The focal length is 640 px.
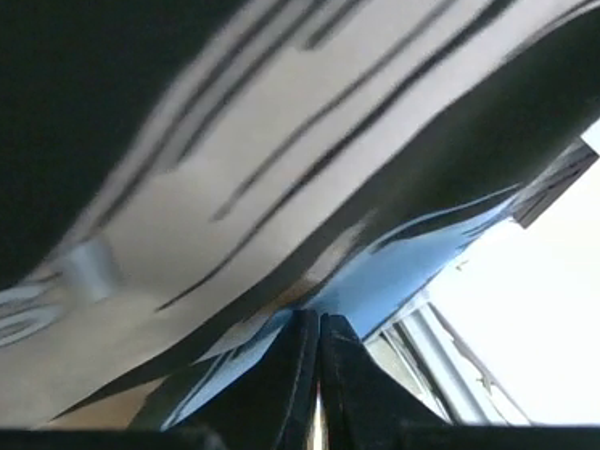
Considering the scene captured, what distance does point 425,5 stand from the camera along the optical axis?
62mm

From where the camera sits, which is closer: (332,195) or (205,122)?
(205,122)

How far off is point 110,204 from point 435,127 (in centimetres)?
4.6

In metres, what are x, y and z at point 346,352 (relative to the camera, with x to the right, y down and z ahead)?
(0.008, 0.023, 0.111)

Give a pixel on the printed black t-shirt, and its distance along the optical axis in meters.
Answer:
[61, 53], 0.047 meters

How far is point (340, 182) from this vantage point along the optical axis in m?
0.09

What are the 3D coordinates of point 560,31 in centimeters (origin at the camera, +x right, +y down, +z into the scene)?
(3.5, -2.6, 8.3)

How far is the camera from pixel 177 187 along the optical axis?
6.8 centimetres

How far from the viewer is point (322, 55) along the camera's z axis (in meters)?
0.06

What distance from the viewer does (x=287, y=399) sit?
0.297 feet

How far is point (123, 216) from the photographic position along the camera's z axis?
6.8 centimetres

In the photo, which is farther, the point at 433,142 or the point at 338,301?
the point at 338,301

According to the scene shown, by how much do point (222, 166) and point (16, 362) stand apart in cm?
4.1

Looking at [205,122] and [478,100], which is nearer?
[205,122]

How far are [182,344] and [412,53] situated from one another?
70mm

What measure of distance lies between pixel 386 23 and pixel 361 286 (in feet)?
0.30

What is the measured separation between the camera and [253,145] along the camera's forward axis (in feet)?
0.23

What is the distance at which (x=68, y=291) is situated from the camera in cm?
7.6
